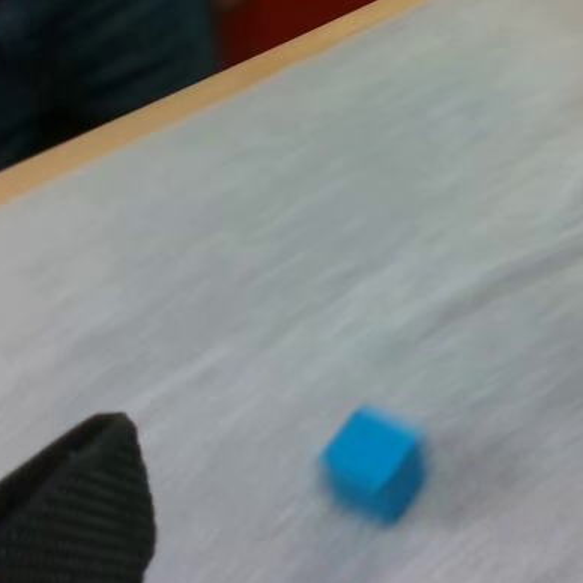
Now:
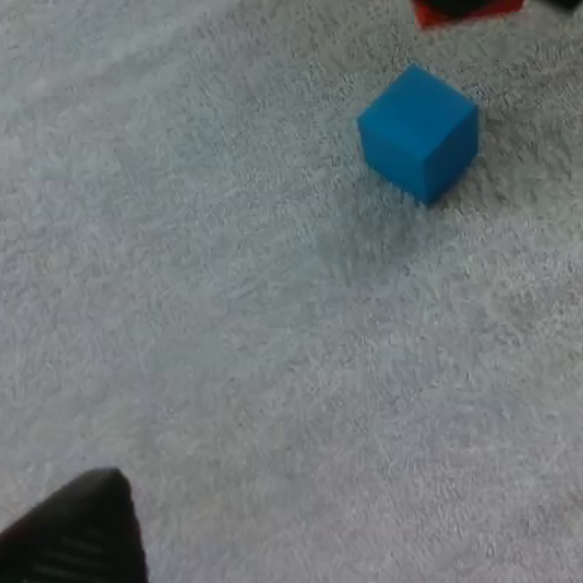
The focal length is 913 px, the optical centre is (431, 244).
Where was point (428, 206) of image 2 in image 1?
[387, 531]
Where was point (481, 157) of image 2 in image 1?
[434, 477]
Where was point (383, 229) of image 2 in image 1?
[351, 560]
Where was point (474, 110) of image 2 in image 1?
[422, 437]
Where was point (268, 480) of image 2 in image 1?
out of view
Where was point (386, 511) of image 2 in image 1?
out of view
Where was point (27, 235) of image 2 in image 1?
out of view
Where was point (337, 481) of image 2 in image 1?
out of view
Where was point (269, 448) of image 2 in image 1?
out of view
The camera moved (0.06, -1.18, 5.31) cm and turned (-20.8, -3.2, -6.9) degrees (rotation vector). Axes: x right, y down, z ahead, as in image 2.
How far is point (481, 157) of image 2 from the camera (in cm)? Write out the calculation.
Match in image 1: (434, 477)
Lens distortion: small
With the camera's turn undone = (434, 477) rotated by (20.8, 3.2, 6.9) degrees = (477, 143)
Disparity in y = 143 − 157 = -14 px
Pixels from centre = 143 − 244 = -101 px
Depth = (focal length × move down − pixels from centre × move ahead) ÷ disparity = (913 × (-1.18) − (-101) × 5.31) ÷ (-14) = (-1077.34 − (-536.31)) ÷ (-14) = -541.03 ÷ (-14) = 38.6 cm
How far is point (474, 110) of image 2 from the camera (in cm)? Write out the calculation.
Match in image 1: (422, 437)
Lens distortion: small
With the camera's turn undone = (422, 437) rotated by (20.8, 3.2, 6.9) degrees = (470, 103)
Disparity in y = 103 − 110 = -7 px, too small to triangulate
Depth by eye ≈ 36.7 cm
